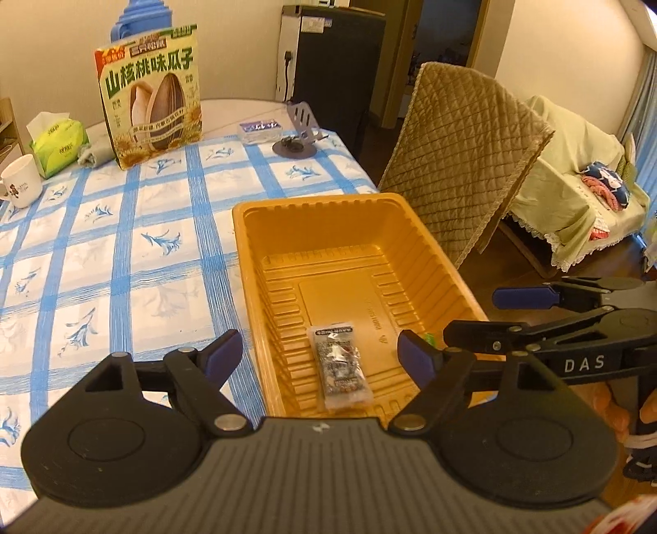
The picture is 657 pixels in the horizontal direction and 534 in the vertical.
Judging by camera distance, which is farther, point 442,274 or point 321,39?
point 321,39

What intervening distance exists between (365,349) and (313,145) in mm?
444

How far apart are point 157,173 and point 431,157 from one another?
0.720 meters

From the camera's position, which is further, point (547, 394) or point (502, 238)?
point (502, 238)

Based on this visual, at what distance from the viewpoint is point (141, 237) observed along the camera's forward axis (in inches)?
14.62

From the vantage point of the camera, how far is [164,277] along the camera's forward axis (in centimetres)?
33.4

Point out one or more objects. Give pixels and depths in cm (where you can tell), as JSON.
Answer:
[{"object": "clear snack packet", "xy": [340, 367]}, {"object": "blue-checked counter", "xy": [123, 263], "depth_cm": 33.7}]

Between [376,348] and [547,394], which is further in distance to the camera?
[376,348]

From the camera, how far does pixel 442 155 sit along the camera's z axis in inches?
30.99

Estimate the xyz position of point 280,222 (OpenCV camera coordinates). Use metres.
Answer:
(-0.046, -0.043, 0.353)

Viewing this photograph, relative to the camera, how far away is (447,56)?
326.8cm

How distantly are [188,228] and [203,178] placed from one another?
130mm

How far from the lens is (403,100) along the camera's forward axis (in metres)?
2.678

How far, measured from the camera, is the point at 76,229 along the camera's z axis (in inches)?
14.46

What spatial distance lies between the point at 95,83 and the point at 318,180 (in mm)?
1102

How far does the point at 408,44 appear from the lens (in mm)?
2091

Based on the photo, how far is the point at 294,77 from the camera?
861 mm

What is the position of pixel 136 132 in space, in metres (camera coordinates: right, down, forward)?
(-0.336, -0.233, 0.455)
